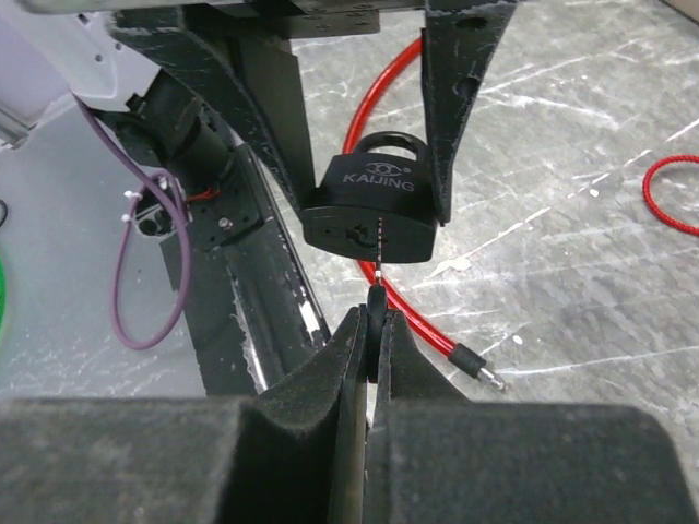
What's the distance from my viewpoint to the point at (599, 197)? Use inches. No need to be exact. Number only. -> 15
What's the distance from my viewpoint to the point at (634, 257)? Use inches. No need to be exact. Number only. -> 14
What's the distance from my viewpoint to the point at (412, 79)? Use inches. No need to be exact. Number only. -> 20
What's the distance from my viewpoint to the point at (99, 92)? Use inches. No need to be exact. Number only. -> 15
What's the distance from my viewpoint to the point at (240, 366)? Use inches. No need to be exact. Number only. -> 17
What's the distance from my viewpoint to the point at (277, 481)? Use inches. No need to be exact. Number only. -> 2
